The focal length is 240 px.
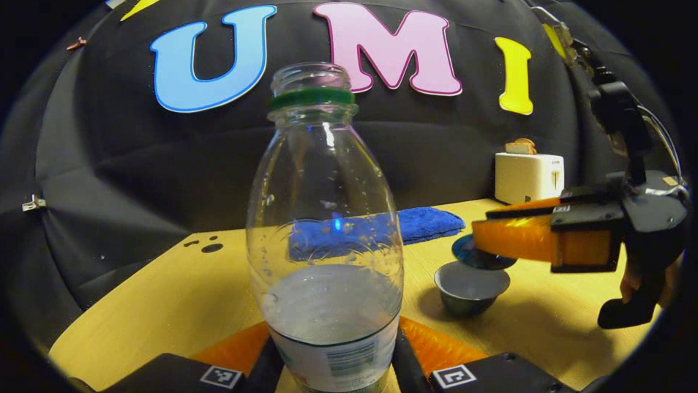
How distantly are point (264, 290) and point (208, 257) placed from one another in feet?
1.372

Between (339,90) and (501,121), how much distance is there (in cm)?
67.2

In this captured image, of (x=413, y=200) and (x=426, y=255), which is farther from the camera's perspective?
(x=413, y=200)

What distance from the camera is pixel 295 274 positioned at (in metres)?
0.071

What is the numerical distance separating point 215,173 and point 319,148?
48.4 centimetres

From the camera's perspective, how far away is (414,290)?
259 mm

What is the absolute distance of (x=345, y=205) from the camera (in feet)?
0.242

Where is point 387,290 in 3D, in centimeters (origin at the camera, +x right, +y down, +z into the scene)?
(1.5, 3.8, 7.8)

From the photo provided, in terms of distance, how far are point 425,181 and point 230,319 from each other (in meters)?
0.528

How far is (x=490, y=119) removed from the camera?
531 mm

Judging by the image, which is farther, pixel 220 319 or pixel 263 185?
pixel 220 319

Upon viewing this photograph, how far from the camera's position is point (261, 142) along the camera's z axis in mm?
453

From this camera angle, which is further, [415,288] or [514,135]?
[514,135]

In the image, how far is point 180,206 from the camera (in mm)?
476

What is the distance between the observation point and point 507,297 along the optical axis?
0.205 metres

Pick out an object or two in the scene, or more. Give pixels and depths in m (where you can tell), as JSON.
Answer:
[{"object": "teacup", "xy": [471, 289]}, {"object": "bottle", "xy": [326, 236], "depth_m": 0.072}]

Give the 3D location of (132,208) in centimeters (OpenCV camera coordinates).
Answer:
(-58.5, 2.6, 43.1)

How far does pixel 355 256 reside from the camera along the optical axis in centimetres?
7.4
